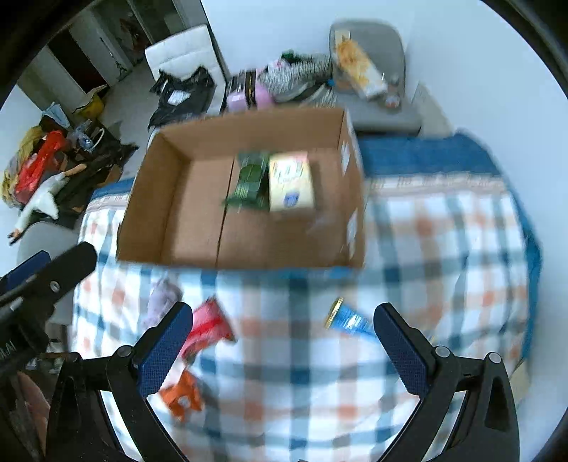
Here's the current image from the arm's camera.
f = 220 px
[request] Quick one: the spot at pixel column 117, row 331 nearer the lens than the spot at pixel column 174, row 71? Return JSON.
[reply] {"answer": true}
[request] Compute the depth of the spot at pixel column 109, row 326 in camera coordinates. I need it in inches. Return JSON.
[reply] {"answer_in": 12.3}
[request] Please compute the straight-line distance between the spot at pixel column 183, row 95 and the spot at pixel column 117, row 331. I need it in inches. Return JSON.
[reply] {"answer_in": 37.1}
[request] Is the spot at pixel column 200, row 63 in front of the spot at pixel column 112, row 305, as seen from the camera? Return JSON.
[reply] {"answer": false}
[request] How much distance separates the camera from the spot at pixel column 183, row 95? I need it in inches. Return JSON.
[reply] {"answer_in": 29.7}
